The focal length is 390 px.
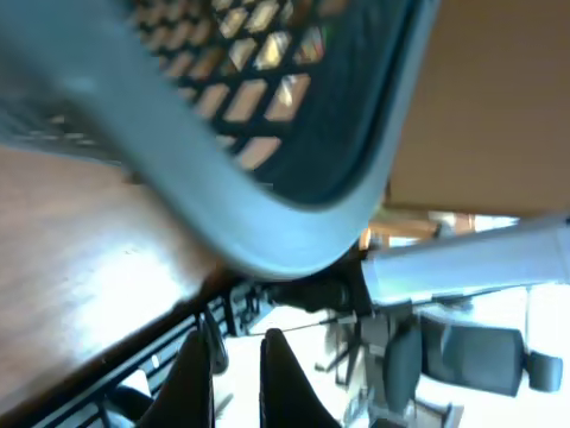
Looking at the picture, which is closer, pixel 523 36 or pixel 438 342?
pixel 523 36

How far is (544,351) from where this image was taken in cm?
247.8

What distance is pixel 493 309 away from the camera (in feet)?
9.562

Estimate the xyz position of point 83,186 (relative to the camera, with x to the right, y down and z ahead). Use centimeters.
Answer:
(-17.8, -2.5, 32.6)

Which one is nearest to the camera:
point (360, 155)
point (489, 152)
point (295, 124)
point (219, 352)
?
point (360, 155)

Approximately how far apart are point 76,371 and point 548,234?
432mm

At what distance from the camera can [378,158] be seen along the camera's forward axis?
0.453 feet

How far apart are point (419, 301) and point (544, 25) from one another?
0.628m

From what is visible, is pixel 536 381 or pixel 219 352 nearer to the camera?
pixel 219 352

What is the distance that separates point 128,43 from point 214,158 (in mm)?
25

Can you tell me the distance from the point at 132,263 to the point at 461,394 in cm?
316.0

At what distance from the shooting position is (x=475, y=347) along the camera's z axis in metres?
2.556

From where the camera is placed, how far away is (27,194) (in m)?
0.288

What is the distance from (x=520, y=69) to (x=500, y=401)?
9.186 feet

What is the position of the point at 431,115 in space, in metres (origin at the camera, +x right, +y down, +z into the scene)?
(0.329, -0.221, 0.896)

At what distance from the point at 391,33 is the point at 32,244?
0.297m

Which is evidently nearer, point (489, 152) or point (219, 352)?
point (219, 352)

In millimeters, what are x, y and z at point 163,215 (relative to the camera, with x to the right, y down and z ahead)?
(-130, 2, 402)

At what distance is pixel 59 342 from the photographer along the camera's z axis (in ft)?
1.039

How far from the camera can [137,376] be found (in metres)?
0.363

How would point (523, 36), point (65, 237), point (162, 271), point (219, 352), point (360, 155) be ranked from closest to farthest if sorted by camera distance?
point (360, 155)
point (65, 237)
point (162, 271)
point (219, 352)
point (523, 36)

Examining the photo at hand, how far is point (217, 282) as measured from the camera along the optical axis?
479 mm

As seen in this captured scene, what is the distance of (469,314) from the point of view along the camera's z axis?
2791 mm
